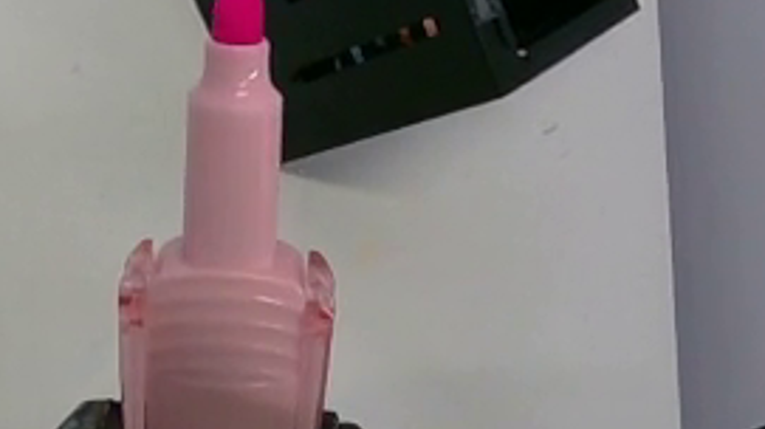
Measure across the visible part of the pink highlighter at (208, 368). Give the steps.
Real size ≈ 2.5 cm
Edge pixels: (122, 368), (326, 368)
Size in the image = 326 - 122 = 204 px
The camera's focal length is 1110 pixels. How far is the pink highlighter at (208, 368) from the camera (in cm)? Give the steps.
Depth = focal length * real size / size in the image = 1110 * 2.5 / 204 = 13.6 cm
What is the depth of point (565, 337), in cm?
61.5
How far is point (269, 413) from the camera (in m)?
0.135
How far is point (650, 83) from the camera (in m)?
0.699
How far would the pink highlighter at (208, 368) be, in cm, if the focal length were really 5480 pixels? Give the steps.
Depth = focal length * real size / size in the image = 5480 * 2.5 / 204 = 67.2 cm
